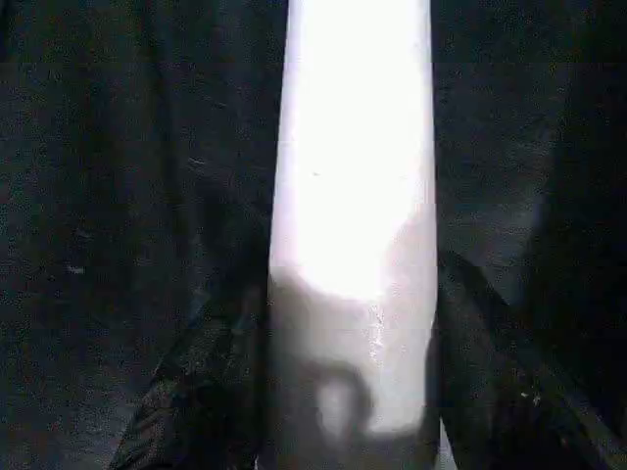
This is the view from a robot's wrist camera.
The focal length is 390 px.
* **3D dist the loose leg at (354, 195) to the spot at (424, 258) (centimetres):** 2.1
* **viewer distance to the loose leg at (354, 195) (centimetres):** 8.2
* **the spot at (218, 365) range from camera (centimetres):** 6.7
